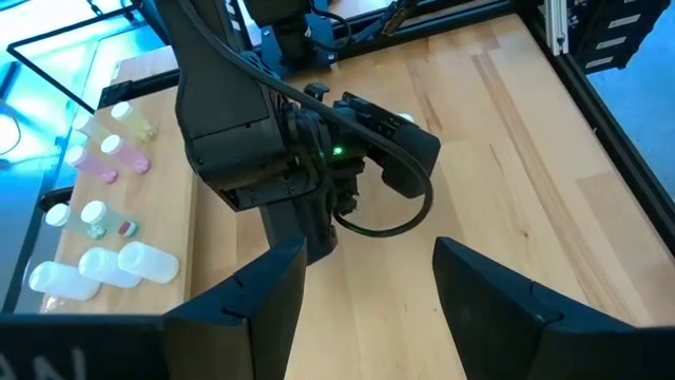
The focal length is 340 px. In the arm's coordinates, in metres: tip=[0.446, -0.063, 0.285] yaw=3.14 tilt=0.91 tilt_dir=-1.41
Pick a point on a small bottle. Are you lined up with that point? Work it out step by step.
Small bottle: pixel (99, 215)
Where the gripper would land if it went straight down: (409, 352)
Gap right in the image: about -0.332 m
Gap up in the image: about 0.138 m
Image right, in the arm's axes = (cos(yaw), sin(yaw)) = (cos(3.14), sin(3.14)) = (-1.000, 0.002)
Image up, in the arm's axes = (-sin(yaw), cos(yaw)) = (-0.002, -1.000)
Move = gap right * image right + gap up * image up = -0.332 * (-1.000, 0.002) + 0.138 * (-0.002, -1.000) = (0.332, -0.139) m
Target = tip + move = (0.446, -0.063) + (0.332, -0.139) = (0.778, -0.202) m
Length of the move = sqrt(0.332^2 + (-0.139)^2) = 0.360 m
Lined up (within 0.02 m)? 0.360 >= 0.02, so no
